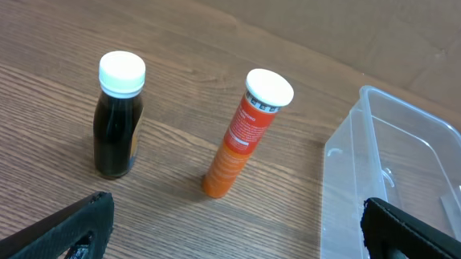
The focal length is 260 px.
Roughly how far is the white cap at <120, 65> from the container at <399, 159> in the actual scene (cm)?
37.8 cm
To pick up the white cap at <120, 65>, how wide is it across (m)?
0.028 m
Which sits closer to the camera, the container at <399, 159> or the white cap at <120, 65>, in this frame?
The white cap
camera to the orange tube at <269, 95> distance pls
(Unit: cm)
16.4 cm
